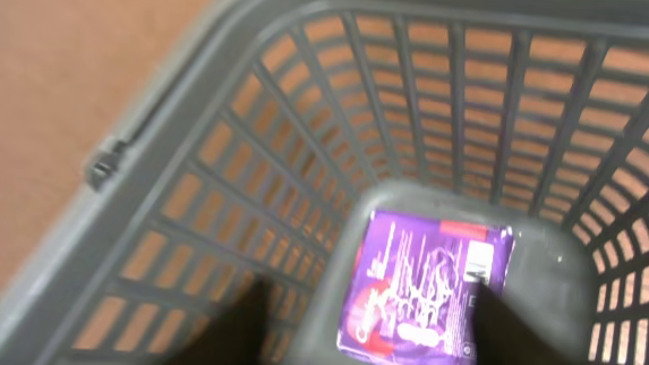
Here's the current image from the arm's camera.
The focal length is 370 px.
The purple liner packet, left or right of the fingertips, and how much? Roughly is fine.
0.05 m to the right

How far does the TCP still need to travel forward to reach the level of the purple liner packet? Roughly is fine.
roughly 0.17 m

